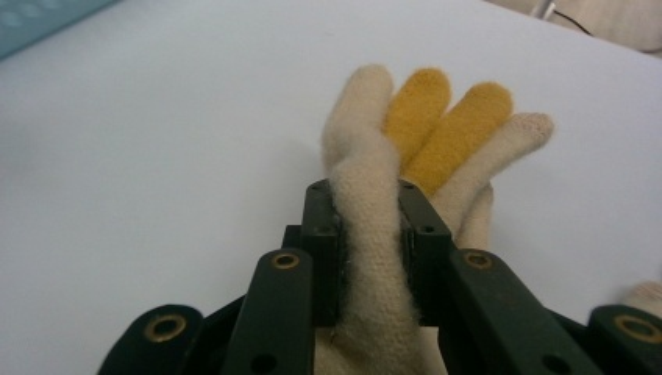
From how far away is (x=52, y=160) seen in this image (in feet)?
0.67

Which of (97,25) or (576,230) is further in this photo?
(97,25)

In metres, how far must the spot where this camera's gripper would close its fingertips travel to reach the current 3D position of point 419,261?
0.04

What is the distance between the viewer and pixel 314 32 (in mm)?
282

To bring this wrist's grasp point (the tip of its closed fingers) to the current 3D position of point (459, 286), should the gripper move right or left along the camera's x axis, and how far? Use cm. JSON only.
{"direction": "right", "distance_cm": 1.8}

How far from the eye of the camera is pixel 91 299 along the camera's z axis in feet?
0.52

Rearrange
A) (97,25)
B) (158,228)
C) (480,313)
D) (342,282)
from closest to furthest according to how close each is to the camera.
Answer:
(480,313)
(342,282)
(158,228)
(97,25)

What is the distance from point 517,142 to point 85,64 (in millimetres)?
292

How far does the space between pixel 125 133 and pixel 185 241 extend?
0.09m

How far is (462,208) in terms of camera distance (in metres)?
0.13

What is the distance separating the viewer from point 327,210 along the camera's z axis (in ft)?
0.30

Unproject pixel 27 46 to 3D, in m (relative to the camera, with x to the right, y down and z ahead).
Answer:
(-0.237, -0.110, 0.264)

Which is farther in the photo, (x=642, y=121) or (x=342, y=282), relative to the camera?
(x=642, y=121)

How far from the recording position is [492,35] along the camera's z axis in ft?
0.95

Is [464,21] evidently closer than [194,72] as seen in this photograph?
No

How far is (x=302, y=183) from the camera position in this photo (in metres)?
0.20

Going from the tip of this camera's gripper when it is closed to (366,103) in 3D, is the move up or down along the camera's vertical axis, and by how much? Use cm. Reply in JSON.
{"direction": "up", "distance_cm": 3.9}

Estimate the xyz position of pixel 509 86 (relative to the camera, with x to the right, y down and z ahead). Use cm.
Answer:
(13.4, -7.5, 25.2)

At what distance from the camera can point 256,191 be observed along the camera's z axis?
19.5 cm

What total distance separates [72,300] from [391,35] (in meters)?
0.28

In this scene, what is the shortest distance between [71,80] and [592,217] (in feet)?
1.15

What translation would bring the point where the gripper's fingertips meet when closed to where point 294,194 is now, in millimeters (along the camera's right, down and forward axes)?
(-29, -2, 82)

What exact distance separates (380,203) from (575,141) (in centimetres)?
20.4

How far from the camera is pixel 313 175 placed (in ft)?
0.67

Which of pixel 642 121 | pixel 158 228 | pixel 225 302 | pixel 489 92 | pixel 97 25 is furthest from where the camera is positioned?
pixel 97 25

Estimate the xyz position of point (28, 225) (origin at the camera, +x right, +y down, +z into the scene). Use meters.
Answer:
(-0.161, 0.021, 0.180)
